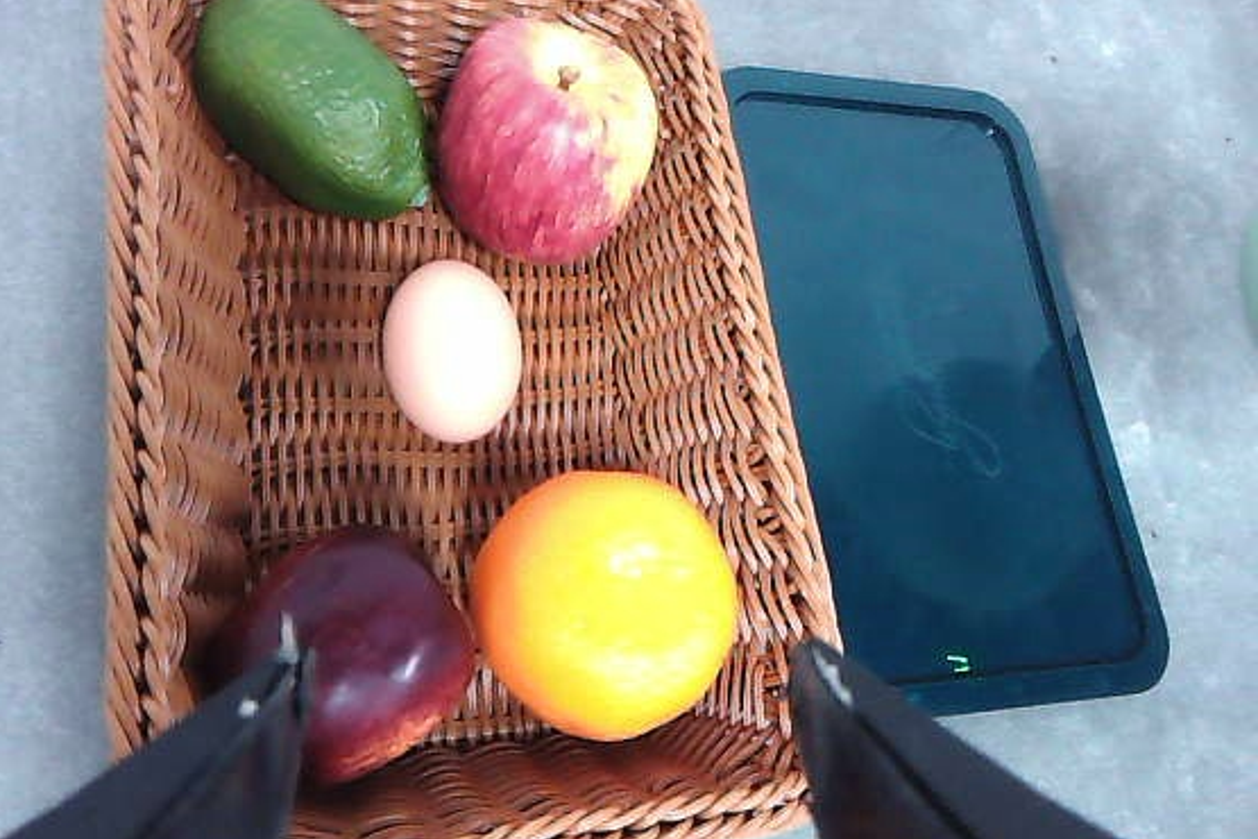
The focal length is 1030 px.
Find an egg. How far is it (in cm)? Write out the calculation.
Location: (449, 332)
Edge pixels: (452, 261), (452, 441)
Span in pixels = 441 - 261 = 180 px
Actual span ≈ 5.7 cm
Depth = focal length · actual span / span in pixels = 1030 · 5.7 / 180 = 32.6 cm
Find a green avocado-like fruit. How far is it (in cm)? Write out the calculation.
Location: (298, 89)
Edge pixels: (258, 170), (369, 41)
Span in pixels = √((369 - 258)² + (170 - 41)²) = 170 px
Actual span ≈ 5.4 cm
Depth = focal length · actual span / span in pixels = 1030 · 5.4 / 170 = 32.7 cm
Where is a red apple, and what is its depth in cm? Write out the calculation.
Location: (549, 116)
Edge pixels: (505, 253), (583, 33)
Span in pixels = √((583 - 505)² + (253 - 33)²) = 233 px
Actual span ≈ 7.5 cm
Depth = focal length · actual span / span in pixels = 1030 · 7.5 / 233 = 33.2 cm
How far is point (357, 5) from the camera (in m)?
0.352
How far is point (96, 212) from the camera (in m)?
0.344
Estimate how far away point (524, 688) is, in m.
0.285
